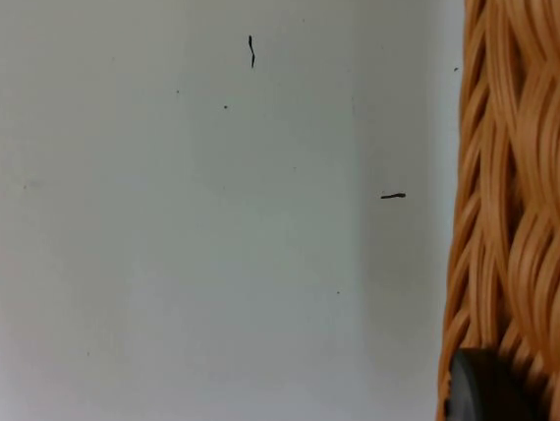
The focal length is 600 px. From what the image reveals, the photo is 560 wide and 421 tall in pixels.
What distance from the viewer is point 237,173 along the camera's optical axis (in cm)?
26.9

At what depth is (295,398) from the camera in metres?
0.297

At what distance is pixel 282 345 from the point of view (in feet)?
0.945

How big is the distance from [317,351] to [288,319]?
2.4 centimetres

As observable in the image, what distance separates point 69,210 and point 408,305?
0.576 ft

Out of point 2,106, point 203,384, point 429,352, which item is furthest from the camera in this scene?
point 429,352

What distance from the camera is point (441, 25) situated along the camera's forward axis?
0.302 metres

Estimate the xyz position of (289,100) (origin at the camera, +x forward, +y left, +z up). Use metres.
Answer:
(0.273, -0.004, 0.049)

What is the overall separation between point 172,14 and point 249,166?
0.071 metres

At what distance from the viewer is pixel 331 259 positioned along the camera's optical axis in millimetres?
292

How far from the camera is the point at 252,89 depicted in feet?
0.876

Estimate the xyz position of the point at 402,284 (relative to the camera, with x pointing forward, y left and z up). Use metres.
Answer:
(0.312, -0.063, -0.039)

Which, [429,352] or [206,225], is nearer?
[206,225]

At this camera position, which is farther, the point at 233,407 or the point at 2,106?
the point at 233,407

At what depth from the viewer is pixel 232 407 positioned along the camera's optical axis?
0.285m

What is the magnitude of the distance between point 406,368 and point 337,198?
0.343 ft

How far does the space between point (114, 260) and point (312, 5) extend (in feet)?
0.465

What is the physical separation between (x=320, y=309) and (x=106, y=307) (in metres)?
0.101

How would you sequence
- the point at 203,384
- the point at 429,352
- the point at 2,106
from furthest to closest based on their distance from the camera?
the point at 429,352 → the point at 203,384 → the point at 2,106

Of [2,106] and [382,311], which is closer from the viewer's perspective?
[2,106]

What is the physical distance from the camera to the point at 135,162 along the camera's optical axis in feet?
0.838

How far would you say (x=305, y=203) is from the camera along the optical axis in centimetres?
28.3

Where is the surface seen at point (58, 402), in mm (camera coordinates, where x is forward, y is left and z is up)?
(255, 94, -81)
